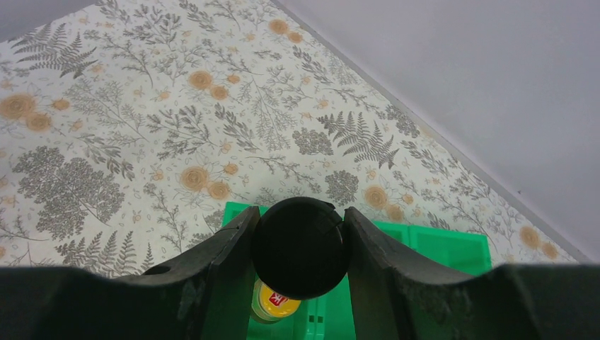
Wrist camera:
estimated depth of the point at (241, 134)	501 mm
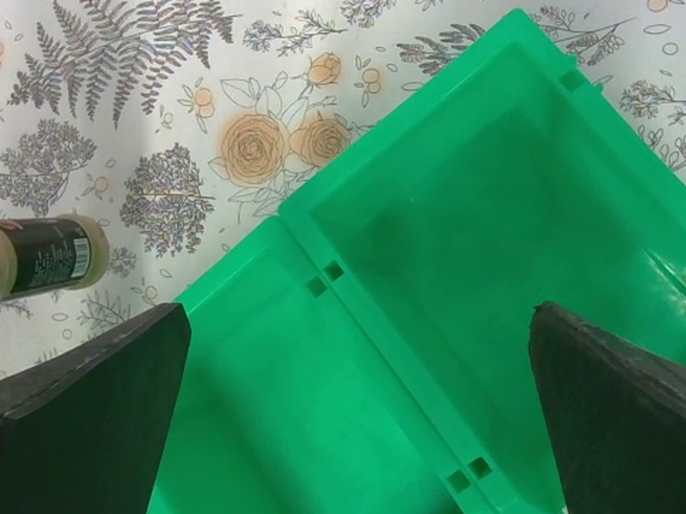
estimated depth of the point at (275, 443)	325 mm
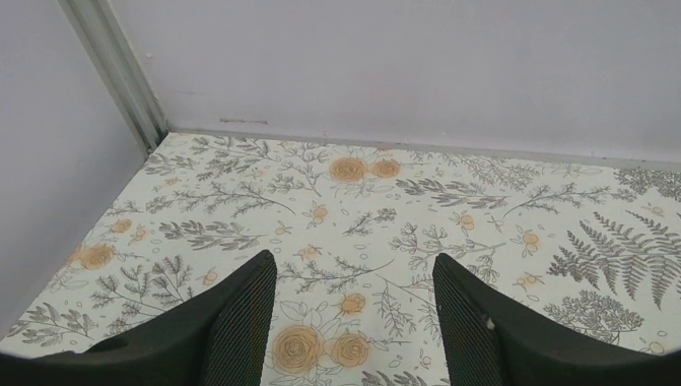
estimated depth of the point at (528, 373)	67 mm
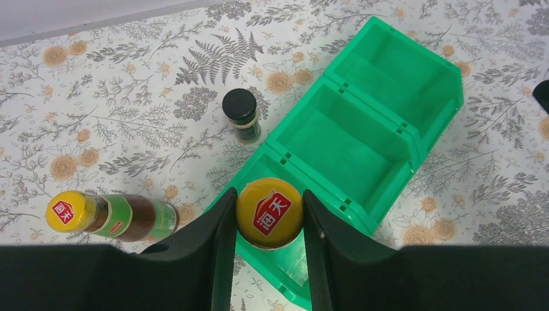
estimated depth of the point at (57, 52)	474 mm
